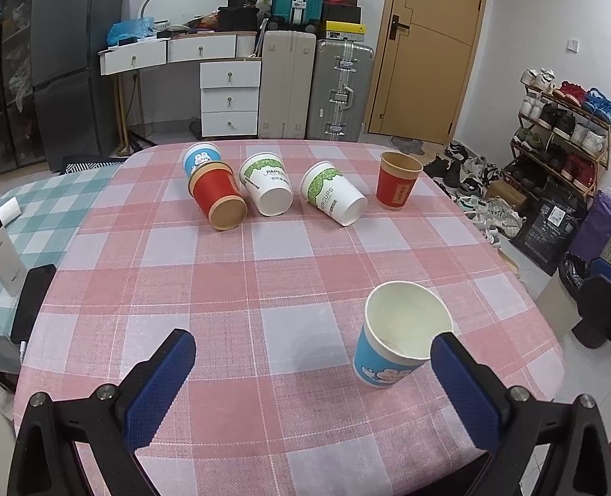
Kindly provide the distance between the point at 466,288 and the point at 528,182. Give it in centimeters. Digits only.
164.2

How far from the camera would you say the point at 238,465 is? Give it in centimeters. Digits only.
17.0

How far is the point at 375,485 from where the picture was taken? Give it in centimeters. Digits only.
16.3

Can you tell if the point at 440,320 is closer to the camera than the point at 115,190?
yep

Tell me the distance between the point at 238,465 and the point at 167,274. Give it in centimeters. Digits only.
22.7

